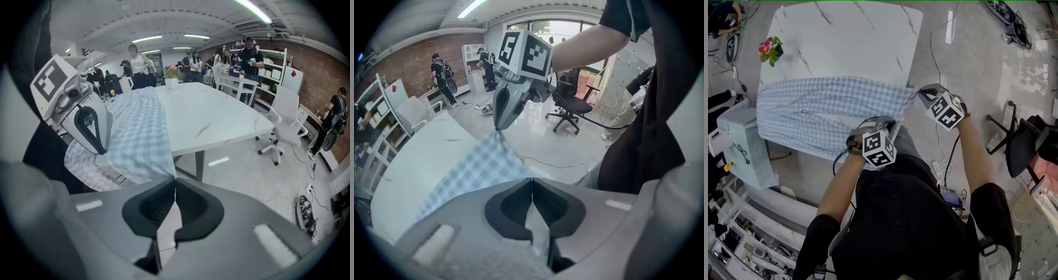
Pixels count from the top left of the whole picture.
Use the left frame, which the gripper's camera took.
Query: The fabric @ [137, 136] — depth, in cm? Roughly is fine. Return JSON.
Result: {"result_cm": 17}
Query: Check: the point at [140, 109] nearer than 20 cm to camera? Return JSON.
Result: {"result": false}
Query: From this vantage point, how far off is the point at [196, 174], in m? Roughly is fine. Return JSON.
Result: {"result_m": 0.66}
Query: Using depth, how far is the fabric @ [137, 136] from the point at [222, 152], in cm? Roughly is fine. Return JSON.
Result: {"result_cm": 107}
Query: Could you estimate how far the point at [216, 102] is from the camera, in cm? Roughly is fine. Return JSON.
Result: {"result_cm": 29}
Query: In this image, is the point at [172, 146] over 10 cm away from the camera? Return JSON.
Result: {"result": true}
